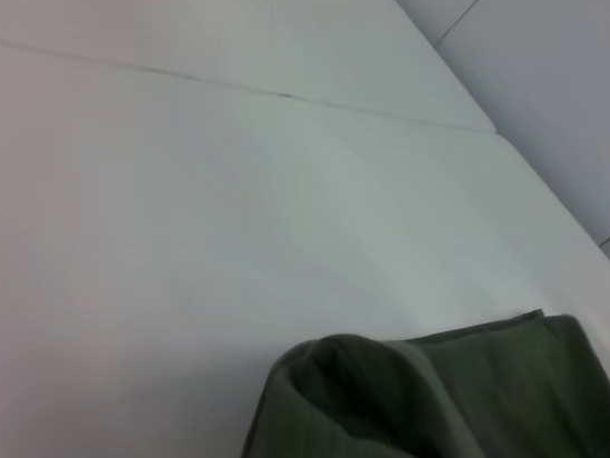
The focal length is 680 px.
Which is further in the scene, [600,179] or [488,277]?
[600,179]

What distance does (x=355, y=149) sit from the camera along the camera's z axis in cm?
61.9

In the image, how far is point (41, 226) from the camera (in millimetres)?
330

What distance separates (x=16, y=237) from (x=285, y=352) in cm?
15.0

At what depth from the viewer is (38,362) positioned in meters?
0.28

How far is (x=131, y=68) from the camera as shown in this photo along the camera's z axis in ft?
1.55

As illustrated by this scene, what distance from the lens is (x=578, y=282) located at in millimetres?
759

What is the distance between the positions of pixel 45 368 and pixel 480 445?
265 mm

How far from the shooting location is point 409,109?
79.0cm

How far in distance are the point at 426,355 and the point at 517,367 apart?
95 millimetres

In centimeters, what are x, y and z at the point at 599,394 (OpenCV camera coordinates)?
(22.6, 12.7, 52.6)

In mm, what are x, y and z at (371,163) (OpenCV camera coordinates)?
(61, -60, 621)

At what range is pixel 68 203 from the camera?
1.149 ft

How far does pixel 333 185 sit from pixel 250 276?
16.6 centimetres

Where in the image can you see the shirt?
[422, 407]

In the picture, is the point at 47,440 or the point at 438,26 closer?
the point at 47,440

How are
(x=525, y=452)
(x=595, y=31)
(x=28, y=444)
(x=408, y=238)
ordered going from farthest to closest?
(x=595, y=31) → (x=408, y=238) → (x=525, y=452) → (x=28, y=444)

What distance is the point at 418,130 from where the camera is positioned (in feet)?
2.50
